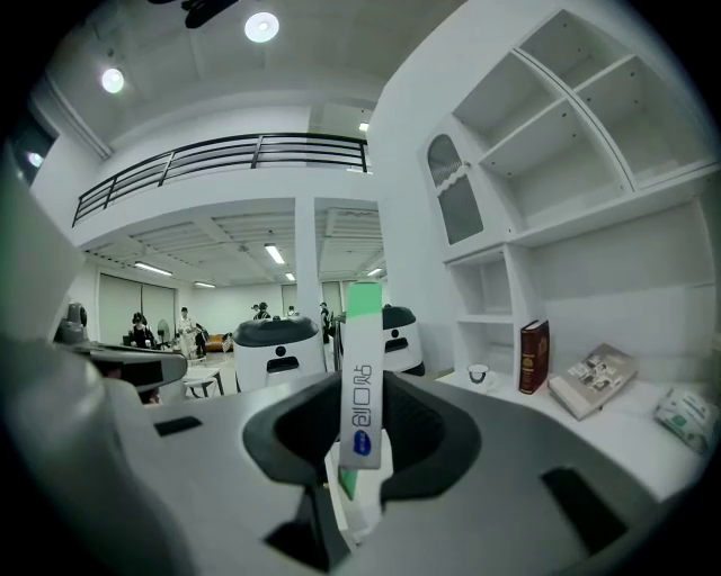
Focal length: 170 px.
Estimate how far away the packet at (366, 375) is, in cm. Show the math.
Physical span ≈ 2.4 cm
Endpoints: (341, 375), (382, 376)
Apparent span = sqrt((382 - 341)^2 + (376 - 375)^2) = 41 px
Depth = focal length * physical span / apparent span = 170 * 2.4 / 41 = 10.0 cm
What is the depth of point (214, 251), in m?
3.036
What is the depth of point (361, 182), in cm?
200.5
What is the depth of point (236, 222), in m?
2.370
